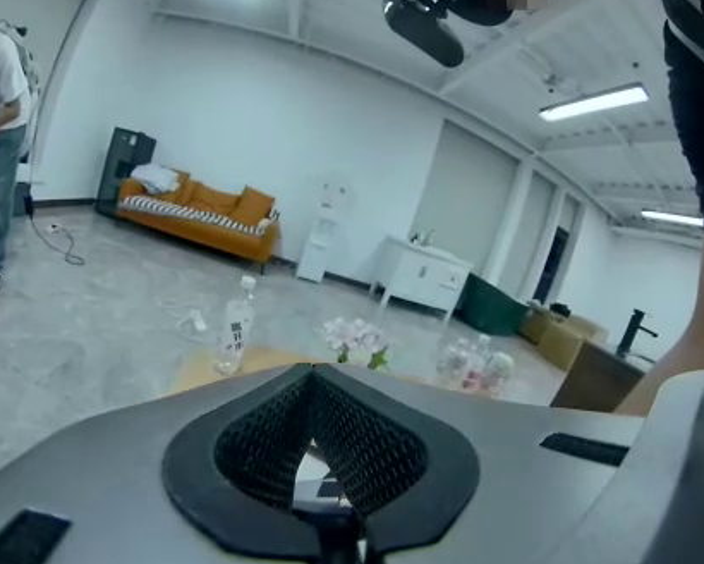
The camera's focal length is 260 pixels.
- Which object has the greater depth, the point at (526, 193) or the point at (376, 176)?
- The point at (526, 193).
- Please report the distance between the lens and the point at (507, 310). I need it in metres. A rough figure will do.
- 3.3 m.
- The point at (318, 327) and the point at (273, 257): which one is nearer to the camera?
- The point at (318, 327).
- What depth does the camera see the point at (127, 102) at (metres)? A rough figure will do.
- 2.0 m.
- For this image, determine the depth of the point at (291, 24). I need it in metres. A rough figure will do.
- 1.9 m.
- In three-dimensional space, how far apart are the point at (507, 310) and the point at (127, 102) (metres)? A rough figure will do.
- 5.6 m.
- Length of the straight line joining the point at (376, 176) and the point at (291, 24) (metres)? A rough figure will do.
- 2.0 m.
